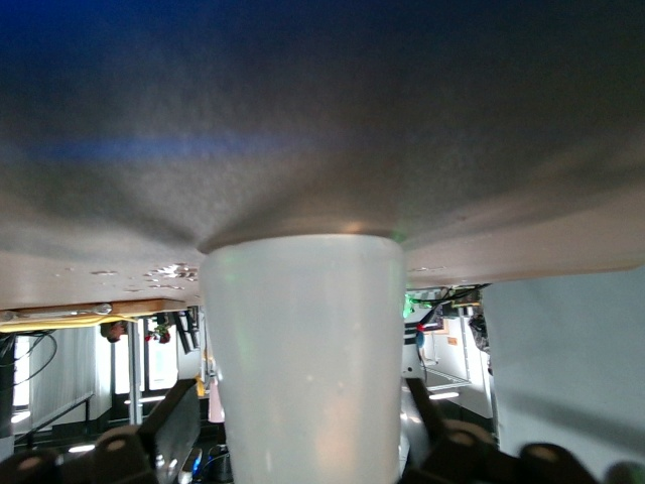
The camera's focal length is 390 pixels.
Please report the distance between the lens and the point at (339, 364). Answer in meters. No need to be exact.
0.10
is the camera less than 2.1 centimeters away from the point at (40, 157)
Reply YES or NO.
NO
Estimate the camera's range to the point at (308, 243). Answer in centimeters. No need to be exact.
10
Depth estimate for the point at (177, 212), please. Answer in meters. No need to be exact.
0.08
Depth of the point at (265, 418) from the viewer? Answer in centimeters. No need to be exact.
11
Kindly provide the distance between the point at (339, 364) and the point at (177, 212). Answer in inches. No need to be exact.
2
